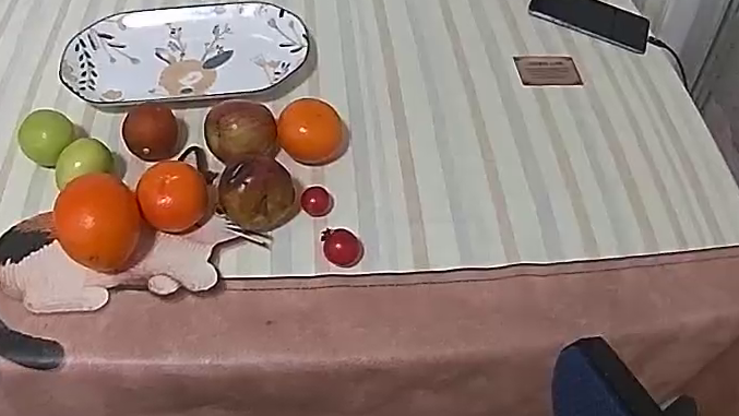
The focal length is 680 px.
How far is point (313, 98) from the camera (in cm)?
65.3
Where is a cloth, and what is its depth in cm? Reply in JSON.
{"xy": [496, 106], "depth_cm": 68.7}
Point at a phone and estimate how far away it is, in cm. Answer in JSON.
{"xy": [588, 13], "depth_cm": 77.5}
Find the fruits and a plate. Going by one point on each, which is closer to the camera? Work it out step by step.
Fruits: at (188, 171), depth ≈ 59.6 cm
Plate: at (187, 57), depth ≈ 75.5 cm
Comparison: 59.6 < 75.5
Closer: fruits
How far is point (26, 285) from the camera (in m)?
0.57
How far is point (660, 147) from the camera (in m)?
0.64
